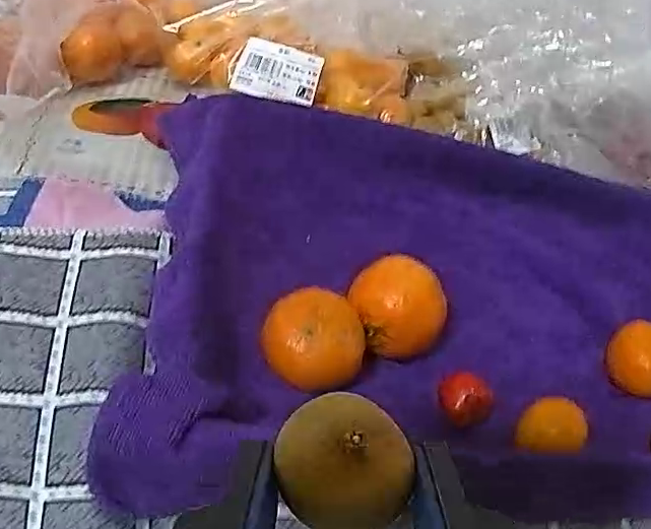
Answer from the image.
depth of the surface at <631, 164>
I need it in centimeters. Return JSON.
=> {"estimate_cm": 40.8}
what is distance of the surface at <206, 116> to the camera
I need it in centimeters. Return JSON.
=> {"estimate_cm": 32.3}
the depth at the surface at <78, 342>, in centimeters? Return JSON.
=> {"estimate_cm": 24.1}
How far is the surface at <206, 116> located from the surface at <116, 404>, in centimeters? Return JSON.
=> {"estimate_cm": 18.3}
